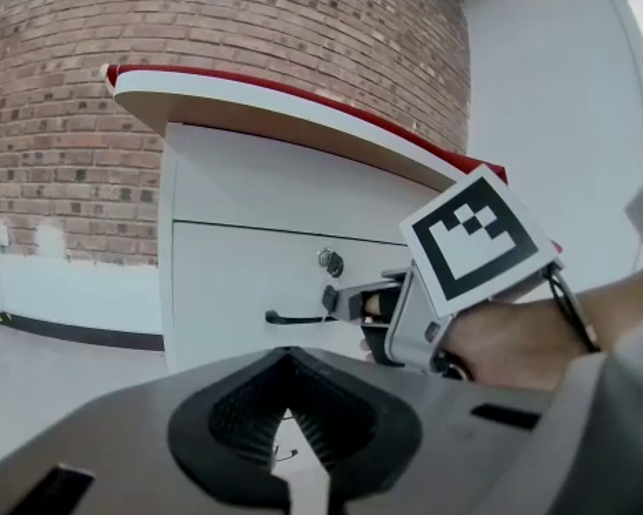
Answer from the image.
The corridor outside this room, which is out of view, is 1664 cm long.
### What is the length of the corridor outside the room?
The corridor outside the room is 1664 cm long.

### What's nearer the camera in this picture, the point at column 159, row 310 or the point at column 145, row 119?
The point at column 145, row 119

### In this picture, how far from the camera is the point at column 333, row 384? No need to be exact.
73 mm

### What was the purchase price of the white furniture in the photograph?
The purchase price cannot be determined from the photograph.

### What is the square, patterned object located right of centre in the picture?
It is a black and white fiducial marker.

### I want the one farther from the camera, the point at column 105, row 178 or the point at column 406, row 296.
The point at column 105, row 178

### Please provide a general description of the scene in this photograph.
A white cabinet with a red-edged top stands in front of a brick wall, with a plain pale wall to the right. A person's arm reaches in from the right with a gripping device held close to the front of the cabinet. Part of another gripper fills the bottom of the view.

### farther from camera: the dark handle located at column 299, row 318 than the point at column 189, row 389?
Yes

